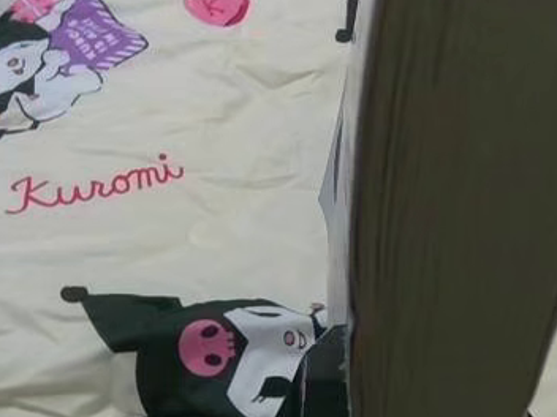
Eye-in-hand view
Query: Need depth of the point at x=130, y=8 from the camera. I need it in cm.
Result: Looks like 74.2 cm.
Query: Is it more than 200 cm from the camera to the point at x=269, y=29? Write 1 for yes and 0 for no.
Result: 0
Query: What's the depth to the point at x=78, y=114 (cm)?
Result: Roughly 63.5 cm.
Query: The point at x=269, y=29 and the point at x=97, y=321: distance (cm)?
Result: Best guess: 39.2 cm.
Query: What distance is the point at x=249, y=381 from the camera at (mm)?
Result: Around 450 mm.
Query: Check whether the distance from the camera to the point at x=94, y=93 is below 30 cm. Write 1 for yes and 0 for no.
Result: 0
